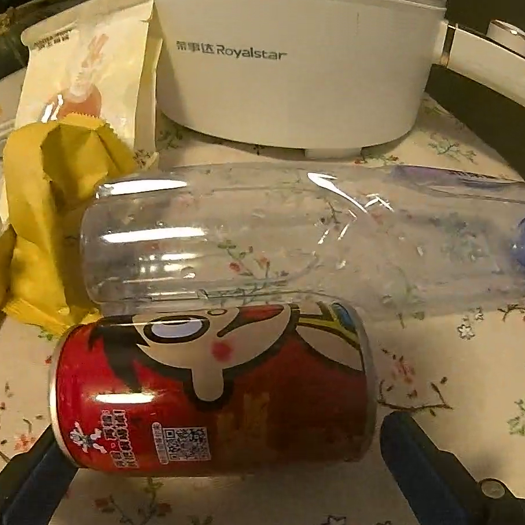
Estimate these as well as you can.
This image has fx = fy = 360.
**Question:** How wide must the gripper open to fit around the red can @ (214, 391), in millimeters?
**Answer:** about 45 millimeters

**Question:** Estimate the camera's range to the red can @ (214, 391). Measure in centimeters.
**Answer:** about 8.4 centimeters

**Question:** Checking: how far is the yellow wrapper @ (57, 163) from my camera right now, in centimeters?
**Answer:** about 11.6 centimeters

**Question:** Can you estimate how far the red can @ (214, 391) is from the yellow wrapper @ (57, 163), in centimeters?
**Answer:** about 10.4 centimeters

